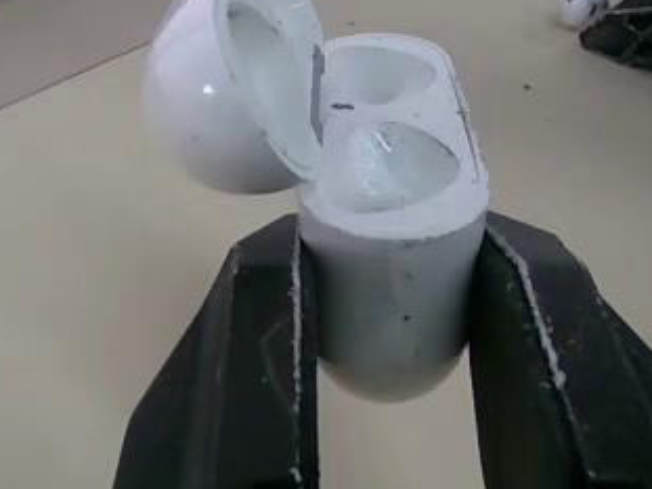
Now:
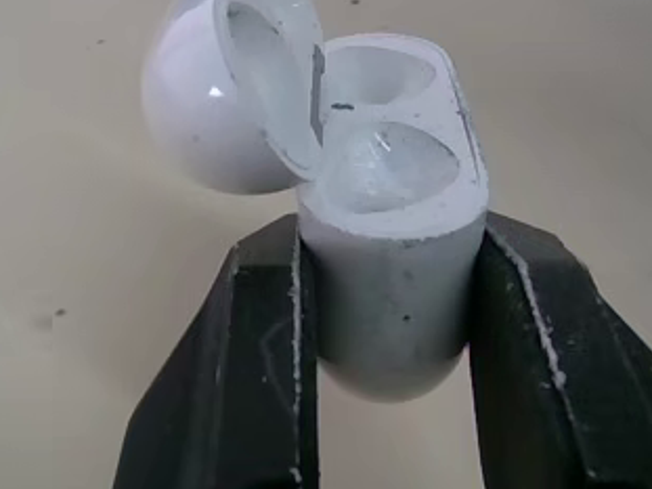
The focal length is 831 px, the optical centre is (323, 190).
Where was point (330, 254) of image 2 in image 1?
on the gripper
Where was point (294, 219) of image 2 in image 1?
on the gripper
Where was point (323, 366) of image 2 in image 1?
on the gripper
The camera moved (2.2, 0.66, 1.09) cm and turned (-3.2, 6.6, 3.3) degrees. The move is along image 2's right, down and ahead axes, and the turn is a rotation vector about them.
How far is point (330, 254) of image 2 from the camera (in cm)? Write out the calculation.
Same point in image 1: it moves with the camera, so can't triangulate
Depth by eye ~ 8.1 cm
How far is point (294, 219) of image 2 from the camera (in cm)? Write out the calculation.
Same point in image 1: it moves with the camera, so can't triangulate
Depth by eye ~ 8.9 cm
